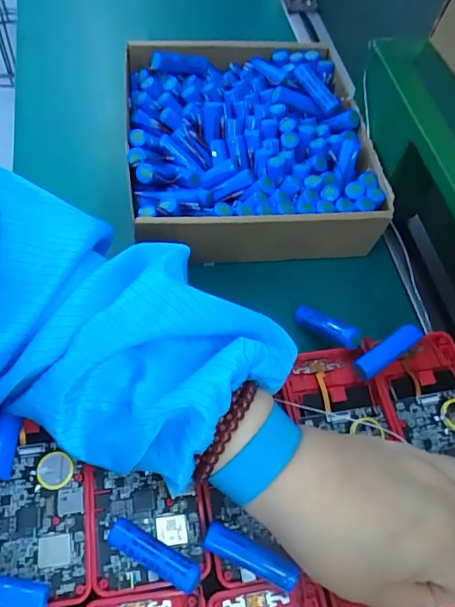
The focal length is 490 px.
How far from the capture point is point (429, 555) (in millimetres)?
228

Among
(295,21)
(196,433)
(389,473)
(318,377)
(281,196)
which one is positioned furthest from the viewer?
(295,21)

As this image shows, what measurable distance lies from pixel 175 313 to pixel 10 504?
5.81 inches

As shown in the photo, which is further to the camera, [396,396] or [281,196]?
[281,196]

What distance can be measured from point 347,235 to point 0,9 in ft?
5.001

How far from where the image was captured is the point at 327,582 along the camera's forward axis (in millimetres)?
241

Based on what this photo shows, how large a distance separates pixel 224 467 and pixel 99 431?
6.3cm

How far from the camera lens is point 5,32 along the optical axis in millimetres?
1499

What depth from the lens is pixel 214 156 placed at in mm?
403

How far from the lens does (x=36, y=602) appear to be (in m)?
0.241

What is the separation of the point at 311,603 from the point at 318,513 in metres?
0.074

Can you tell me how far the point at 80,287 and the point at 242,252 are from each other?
0.510 ft

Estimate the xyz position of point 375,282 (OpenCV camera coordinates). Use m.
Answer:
(0.124, -0.018, 0.418)

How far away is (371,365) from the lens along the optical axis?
1.041 feet

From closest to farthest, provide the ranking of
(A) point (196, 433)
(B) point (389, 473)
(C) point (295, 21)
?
1. (A) point (196, 433)
2. (B) point (389, 473)
3. (C) point (295, 21)

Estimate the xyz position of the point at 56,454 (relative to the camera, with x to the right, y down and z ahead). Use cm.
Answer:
(-9.9, 8.7, 28.5)

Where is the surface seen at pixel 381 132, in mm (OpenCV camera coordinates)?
(118, -132, 380)

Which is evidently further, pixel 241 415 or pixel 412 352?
pixel 412 352

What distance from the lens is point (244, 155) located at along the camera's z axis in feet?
1.293

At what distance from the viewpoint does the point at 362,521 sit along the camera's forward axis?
22.7cm

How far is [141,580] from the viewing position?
10.41 inches

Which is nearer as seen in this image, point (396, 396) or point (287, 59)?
point (396, 396)

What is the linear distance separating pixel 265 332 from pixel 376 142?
8.26 inches
